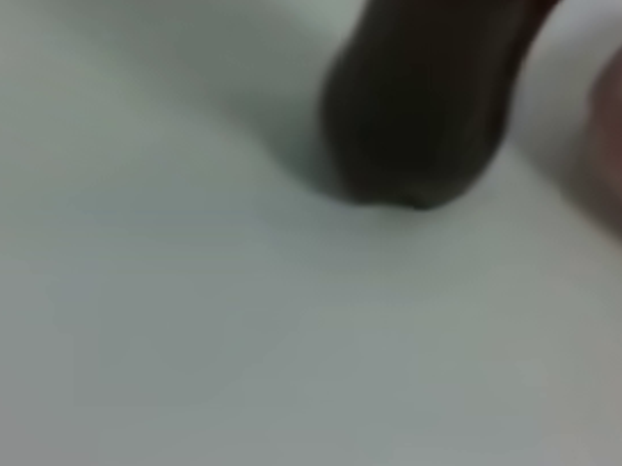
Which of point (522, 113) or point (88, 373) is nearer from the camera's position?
point (88, 373)

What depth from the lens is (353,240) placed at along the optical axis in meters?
0.431

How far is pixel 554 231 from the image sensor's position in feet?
1.475

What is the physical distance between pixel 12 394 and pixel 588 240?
18.9cm

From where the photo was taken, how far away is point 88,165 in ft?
1.397

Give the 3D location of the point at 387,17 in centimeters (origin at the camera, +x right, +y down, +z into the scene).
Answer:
(2.1, -6.0, 38.6)

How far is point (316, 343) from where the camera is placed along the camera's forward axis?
1.334 feet

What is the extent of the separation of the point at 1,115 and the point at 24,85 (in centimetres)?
1.5

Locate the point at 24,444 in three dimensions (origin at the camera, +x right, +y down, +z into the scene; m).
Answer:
(-0.075, 0.055, 0.368)

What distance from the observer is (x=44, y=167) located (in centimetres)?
42.2

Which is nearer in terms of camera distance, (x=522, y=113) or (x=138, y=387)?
(x=138, y=387)

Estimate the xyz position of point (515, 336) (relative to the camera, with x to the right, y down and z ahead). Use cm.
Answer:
(6.1, 3.1, 42.4)

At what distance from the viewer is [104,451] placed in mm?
372

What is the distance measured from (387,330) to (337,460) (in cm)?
4.7

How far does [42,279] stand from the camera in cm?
39.9

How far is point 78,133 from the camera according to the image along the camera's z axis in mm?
432

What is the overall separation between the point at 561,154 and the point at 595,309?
2.35 inches

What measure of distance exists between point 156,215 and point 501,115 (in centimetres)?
10.9

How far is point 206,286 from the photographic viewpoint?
40.9cm

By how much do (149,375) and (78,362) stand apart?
0.020 metres
